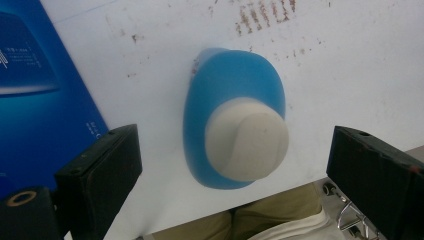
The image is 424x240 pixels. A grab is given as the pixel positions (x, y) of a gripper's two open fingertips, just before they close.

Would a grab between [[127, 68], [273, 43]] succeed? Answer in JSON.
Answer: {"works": false, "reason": "misses"}

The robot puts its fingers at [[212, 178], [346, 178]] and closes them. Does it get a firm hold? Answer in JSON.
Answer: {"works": false, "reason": "slips"}

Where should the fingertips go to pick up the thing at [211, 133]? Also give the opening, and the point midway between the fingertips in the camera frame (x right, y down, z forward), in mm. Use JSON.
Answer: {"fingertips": [[173, 152], [300, 120]], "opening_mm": 64, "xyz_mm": [12, 8, 106]}

